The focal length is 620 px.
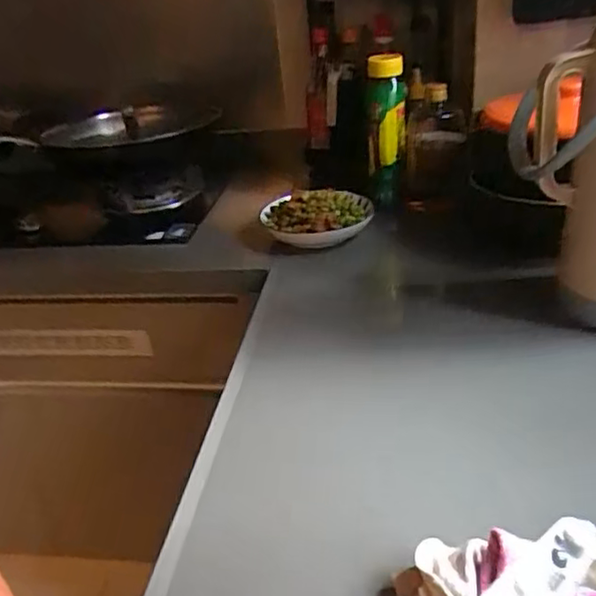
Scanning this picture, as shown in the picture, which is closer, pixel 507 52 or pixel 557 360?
pixel 557 360

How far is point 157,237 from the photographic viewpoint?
102.4 centimetres

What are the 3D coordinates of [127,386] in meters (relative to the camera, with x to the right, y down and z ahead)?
(-0.297, 0.155, 1.076)

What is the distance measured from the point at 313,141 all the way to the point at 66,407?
0.726m

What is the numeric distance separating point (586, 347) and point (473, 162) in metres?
0.401

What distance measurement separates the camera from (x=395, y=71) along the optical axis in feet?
3.094

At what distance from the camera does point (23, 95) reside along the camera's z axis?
3.758ft

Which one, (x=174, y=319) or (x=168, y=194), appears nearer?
(x=174, y=319)

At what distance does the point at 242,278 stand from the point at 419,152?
362 millimetres

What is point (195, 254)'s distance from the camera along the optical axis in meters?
0.970

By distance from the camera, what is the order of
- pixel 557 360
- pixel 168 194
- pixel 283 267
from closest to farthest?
1. pixel 557 360
2. pixel 283 267
3. pixel 168 194

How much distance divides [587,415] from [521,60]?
2.061 feet

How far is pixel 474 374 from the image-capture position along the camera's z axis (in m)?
0.740

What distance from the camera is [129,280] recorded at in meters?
0.975

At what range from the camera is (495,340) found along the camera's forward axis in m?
0.738

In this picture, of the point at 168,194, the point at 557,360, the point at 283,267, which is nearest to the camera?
the point at 557,360

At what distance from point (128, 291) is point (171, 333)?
9.5 cm

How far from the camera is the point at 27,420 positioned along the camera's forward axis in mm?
1116

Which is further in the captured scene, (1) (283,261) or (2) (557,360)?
(1) (283,261)

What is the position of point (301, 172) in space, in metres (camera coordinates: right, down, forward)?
(0.009, -0.271, 1.335)

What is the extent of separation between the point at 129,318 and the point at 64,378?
194mm

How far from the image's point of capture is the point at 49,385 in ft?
3.586

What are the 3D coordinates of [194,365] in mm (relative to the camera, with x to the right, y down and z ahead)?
(-172, 113, 1027)
